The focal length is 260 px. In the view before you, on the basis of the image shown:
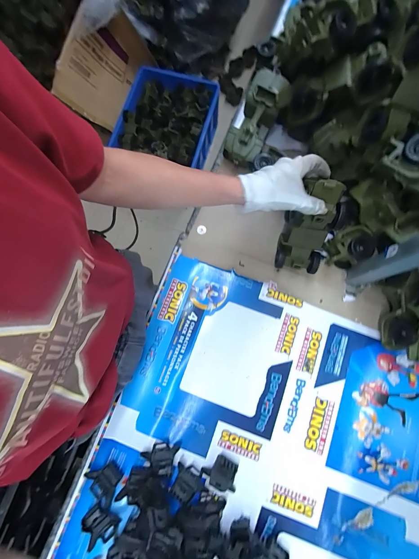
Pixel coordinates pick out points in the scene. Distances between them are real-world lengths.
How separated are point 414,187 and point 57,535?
2.738ft

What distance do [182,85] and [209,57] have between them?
27.2 cm

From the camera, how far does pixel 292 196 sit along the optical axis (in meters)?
0.38

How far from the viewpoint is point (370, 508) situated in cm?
45.7

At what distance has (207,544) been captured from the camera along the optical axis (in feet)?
1.35

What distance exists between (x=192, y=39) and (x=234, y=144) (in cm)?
113.6

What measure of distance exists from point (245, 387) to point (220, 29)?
160.8 cm

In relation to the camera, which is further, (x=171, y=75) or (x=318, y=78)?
(x=171, y=75)

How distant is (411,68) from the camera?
38.9 cm

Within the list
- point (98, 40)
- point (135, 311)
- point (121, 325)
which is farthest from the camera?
point (98, 40)

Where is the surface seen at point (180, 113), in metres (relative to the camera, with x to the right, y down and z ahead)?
(-0.136, -0.789, 1.227)

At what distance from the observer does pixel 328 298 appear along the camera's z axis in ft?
1.76

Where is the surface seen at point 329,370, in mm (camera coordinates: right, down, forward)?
(236, 179, 509)

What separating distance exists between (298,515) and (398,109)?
2.327ft

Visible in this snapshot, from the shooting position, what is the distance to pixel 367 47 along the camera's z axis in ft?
1.39

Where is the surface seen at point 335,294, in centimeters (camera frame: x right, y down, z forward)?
(26.2, 3.0, 53.9)

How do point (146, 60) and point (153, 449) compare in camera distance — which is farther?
point (146, 60)

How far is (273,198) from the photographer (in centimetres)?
37.8

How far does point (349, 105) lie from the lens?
48.8 centimetres

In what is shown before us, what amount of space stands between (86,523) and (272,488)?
0.32m

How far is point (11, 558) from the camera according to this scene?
10.82 inches

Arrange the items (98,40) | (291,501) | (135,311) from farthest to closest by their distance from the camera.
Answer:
(98,40) → (291,501) → (135,311)

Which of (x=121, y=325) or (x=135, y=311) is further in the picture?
(x=135, y=311)
